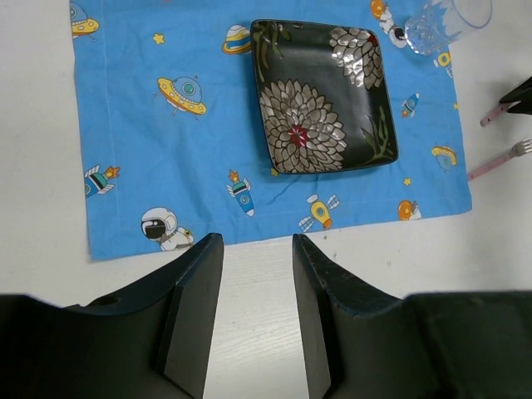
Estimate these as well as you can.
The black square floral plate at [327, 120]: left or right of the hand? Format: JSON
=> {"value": "right"}
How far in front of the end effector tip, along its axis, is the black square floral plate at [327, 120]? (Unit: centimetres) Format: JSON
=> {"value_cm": 26.8}
